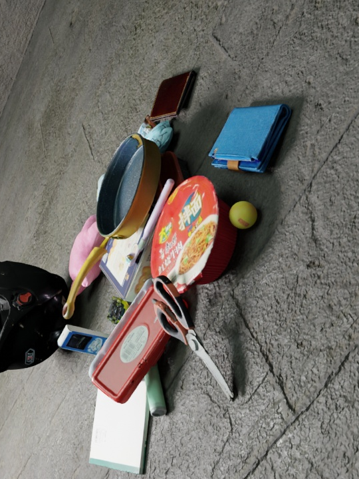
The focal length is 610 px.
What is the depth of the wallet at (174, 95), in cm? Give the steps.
Edge pixels: (193, 70), (148, 119)
Physical size ≈ 13.5 cm
Size in the image = sqrt((193 - 148)^2 + (119 - 70)^2) = 67 px
Distance = focal length * physical size / size in the image = 610 * 13.5 / 67 = 122.9 cm
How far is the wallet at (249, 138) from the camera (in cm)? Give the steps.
Edge pixels: (212, 165), (290, 108)
Physical size ≈ 14.6 cm
Size in the image = sqrt((290 - 212)^2 + (165 - 108)^2) = 97 px
Distance = focal length * physical size / size in the image = 610 * 14.6 / 97 = 91.8 cm
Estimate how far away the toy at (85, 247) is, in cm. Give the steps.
Edge pixels: (88, 217), (82, 291)
Physical size ≈ 16.6 cm
Size in the image = sqrt((88 - 82)^2 + (291 - 217)^2) = 74 px
Distance = focal length * physical size / size in the image = 610 * 16.6 / 74 = 136.8 cm
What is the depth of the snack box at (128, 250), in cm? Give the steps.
Edge pixels: (162, 202), (121, 298)
Physical size ≈ 20.3 cm
Size in the image = sqrt((162 - 121)^2 + (298 - 202)^2) = 104 px
Distance = focal length * physical size / size in the image = 610 * 20.3 / 104 = 119.1 cm
